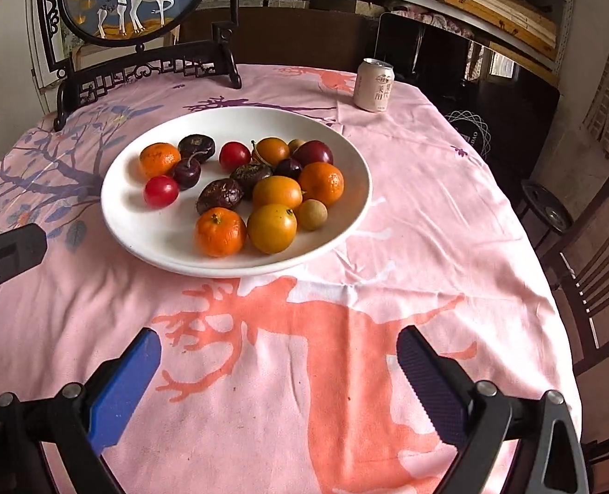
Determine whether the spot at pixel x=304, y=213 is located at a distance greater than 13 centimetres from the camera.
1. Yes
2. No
1
